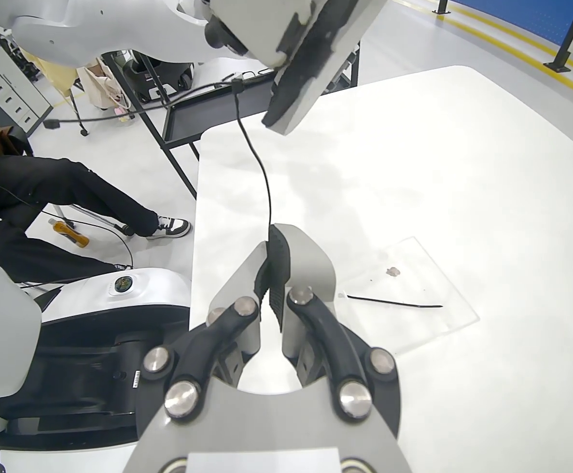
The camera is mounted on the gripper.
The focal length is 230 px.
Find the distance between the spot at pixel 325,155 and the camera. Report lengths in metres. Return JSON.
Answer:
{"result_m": 0.371}
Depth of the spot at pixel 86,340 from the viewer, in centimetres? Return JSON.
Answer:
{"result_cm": 51.2}
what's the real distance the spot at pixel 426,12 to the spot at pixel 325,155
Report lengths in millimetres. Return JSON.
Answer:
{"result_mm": 2075}
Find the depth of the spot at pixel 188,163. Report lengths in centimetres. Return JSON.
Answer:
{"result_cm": 110.0}
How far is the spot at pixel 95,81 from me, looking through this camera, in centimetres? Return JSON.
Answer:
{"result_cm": 118.4}
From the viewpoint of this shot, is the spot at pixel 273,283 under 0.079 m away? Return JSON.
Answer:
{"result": false}
